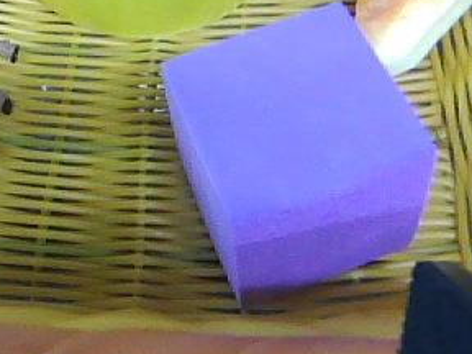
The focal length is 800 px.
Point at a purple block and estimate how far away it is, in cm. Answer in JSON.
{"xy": [308, 154], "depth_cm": 21.6}
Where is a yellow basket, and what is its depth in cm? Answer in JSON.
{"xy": [82, 269], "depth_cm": 26.3}
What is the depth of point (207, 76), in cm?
23.5
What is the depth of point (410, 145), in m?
0.214
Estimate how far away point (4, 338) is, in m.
0.188
